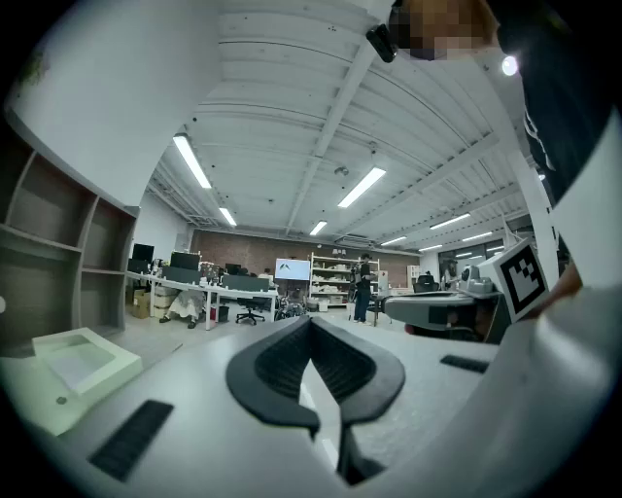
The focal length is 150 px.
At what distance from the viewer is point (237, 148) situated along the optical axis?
190.3 centimetres

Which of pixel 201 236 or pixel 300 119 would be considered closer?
pixel 300 119

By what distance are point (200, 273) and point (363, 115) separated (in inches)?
134.57

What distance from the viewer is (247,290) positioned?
236.7 cm

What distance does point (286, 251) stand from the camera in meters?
5.318

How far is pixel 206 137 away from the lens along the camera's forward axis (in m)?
1.598

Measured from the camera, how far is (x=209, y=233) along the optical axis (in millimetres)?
4868

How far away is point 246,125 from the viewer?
59.99 inches

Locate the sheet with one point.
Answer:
(69, 364)

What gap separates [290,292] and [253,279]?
2768 millimetres

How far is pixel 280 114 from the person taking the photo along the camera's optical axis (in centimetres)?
139.5

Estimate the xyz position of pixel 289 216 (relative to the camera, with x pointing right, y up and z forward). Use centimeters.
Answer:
(-63.2, 92.8, 444.3)

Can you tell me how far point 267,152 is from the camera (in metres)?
2.031

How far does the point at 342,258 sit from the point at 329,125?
4.582m

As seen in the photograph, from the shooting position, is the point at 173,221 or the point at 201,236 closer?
the point at 173,221

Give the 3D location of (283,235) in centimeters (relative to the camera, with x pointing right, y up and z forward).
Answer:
(-97.2, 39.2, 534.8)

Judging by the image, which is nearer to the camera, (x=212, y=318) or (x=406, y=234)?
(x=212, y=318)

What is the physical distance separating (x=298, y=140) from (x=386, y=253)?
17.025 ft
